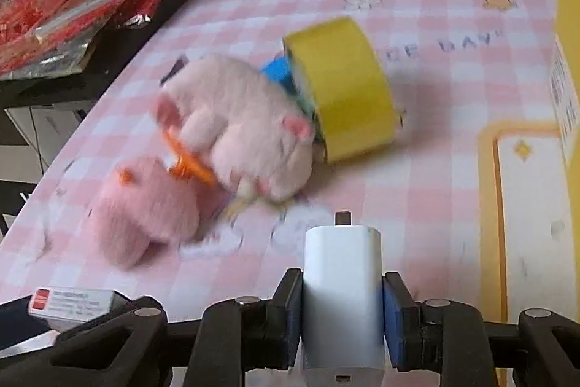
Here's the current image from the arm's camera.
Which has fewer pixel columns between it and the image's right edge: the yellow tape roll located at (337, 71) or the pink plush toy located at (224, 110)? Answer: the yellow tape roll
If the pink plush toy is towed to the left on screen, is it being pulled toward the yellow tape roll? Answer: no
